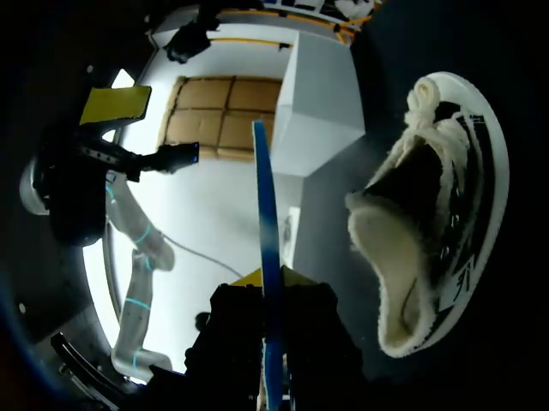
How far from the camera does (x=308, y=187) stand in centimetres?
61.2

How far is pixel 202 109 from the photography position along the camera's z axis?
1.325 meters

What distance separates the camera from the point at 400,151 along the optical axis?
0.103 m

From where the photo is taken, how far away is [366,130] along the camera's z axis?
0.276 m

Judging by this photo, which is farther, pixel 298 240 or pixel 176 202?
pixel 176 202

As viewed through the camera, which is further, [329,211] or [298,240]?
[298,240]

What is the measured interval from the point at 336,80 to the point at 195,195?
1406 millimetres

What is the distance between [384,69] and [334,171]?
0.257 metres

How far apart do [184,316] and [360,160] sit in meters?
1.916

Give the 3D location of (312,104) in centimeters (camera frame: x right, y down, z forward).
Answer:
(6.3, -16.5, 27.0)

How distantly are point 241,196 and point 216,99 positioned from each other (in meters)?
0.878

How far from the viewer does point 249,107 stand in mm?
1343

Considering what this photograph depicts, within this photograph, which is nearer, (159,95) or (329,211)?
(329,211)

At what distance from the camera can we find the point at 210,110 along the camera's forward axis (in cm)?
132.9

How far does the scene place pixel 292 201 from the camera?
1517mm

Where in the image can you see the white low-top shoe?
[430,241]

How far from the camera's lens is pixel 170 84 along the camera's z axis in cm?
139.0

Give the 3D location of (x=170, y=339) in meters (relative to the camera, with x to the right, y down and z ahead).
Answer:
(-1.163, 1.517, 1.329)
